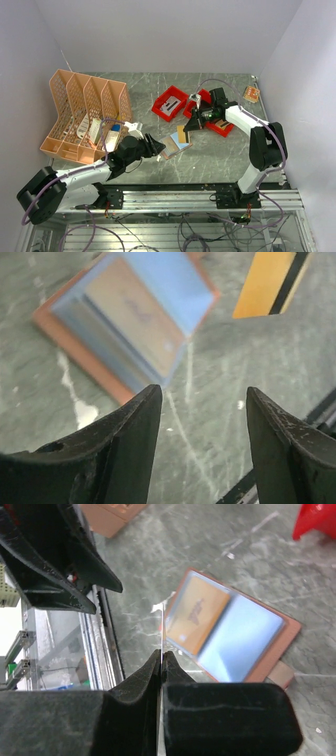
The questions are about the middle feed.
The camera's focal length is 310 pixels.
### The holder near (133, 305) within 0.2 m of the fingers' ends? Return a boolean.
true

